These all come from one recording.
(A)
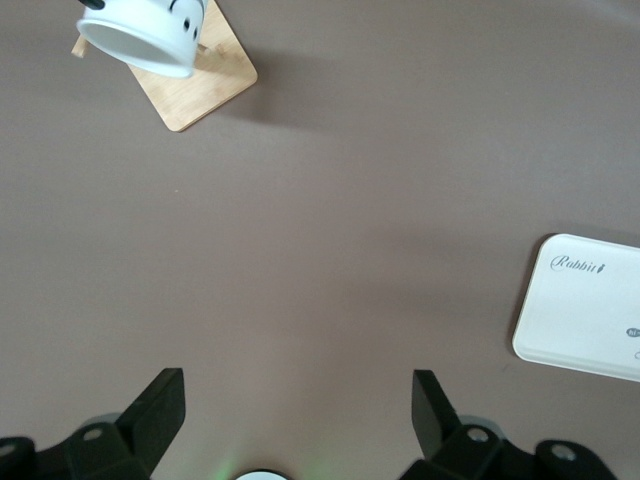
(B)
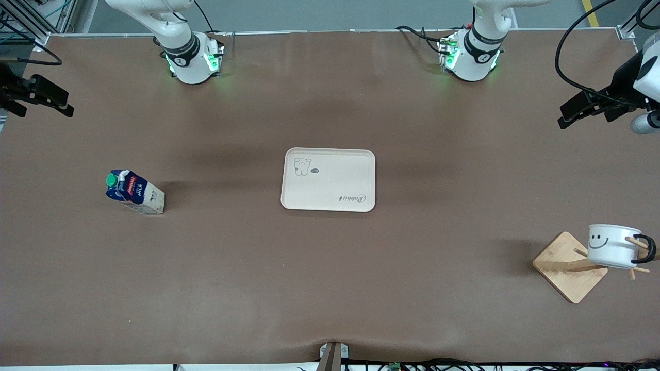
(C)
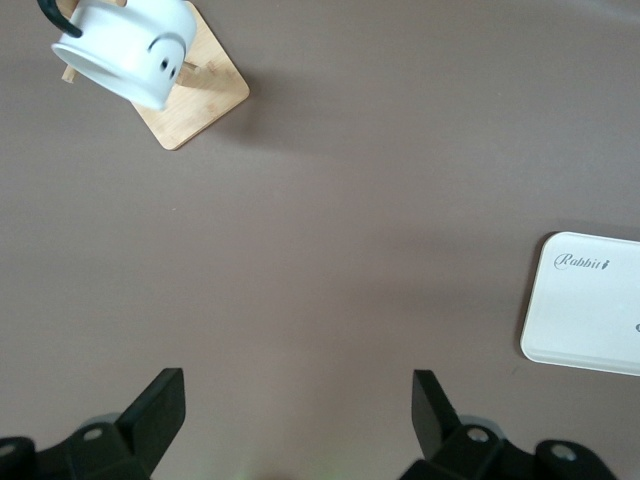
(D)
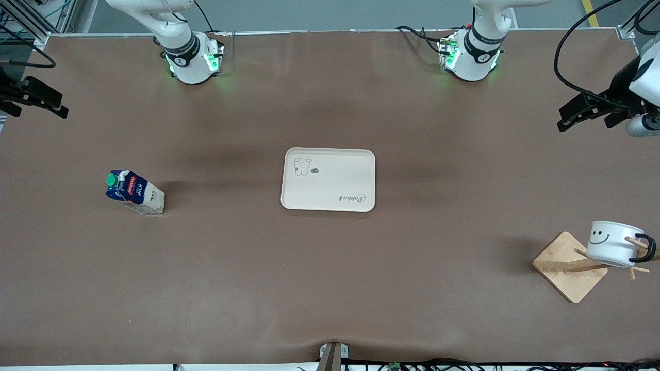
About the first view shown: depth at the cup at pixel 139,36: 30.9 centimetres.
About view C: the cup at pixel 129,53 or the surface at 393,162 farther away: The surface at 393,162.
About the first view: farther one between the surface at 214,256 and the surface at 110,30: The surface at 214,256.
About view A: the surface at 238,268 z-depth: 64.0 centimetres.
